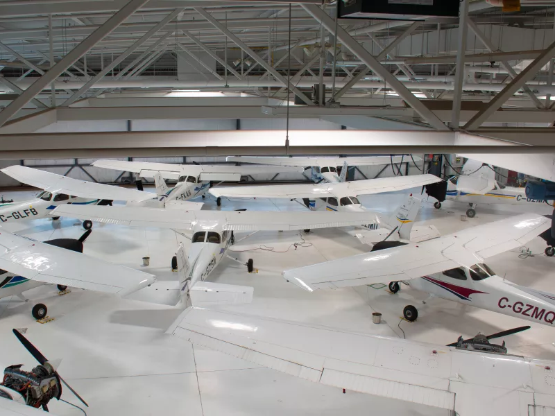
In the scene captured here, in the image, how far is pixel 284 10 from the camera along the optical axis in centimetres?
1118

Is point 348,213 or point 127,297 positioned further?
point 348,213

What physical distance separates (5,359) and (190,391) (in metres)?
3.90

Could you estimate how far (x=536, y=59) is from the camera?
448 centimetres

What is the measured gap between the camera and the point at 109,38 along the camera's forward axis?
13012 millimetres

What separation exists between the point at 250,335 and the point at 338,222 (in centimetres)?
691

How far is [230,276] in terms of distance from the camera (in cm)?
1433

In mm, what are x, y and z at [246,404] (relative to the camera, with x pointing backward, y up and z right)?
(-8569, -3382, -536)

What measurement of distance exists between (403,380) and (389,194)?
20556mm

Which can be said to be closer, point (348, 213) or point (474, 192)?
point (348, 213)

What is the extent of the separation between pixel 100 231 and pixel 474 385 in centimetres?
1522

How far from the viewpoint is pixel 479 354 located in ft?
23.7

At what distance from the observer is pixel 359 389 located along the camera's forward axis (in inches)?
264

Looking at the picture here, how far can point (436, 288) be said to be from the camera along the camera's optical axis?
12017 millimetres

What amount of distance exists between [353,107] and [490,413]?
4.71m

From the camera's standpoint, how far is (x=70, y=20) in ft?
33.9

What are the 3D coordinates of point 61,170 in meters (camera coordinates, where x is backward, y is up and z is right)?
(-28.29, 2.20, -12.57)

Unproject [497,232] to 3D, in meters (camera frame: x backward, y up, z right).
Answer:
(-12.73, -0.61, 5.41)

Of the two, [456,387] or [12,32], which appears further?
[12,32]

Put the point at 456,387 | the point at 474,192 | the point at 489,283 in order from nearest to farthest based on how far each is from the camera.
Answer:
the point at 456,387, the point at 489,283, the point at 474,192

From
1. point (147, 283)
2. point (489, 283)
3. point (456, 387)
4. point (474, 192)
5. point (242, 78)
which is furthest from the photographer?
point (474, 192)

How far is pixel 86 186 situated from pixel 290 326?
1293 centimetres

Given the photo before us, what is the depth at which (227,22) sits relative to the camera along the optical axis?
980 centimetres
